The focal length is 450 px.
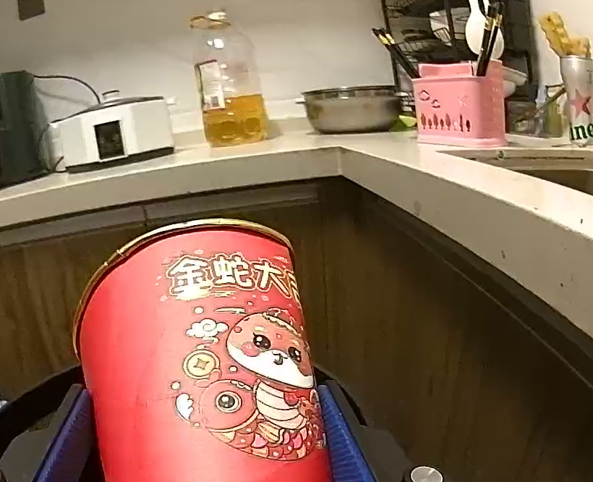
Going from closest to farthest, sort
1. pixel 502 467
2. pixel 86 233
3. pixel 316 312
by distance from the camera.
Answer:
pixel 502 467 → pixel 86 233 → pixel 316 312

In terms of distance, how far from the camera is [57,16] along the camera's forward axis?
1054 millimetres

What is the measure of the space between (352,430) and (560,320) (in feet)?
0.747

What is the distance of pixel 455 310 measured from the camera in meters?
0.421

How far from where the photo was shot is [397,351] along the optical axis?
0.613 metres

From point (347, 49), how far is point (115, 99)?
68.6cm

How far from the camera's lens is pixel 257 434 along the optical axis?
0.280 feet

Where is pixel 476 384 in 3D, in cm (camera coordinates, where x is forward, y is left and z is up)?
(37.7, -17.5, -12.8)

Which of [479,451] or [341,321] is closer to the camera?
[479,451]

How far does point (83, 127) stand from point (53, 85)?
388mm

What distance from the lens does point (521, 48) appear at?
2.894ft

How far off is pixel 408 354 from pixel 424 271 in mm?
137

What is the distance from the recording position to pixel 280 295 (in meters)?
0.123

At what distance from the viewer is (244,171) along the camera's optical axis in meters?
0.702

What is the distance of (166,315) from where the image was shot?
10.6 centimetres

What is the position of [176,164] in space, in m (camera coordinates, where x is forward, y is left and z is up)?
(0.688, 0.190, 0.126)

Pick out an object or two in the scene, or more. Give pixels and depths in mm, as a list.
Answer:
- red paper cup (210, 394): 90 mm

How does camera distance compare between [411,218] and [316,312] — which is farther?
[316,312]
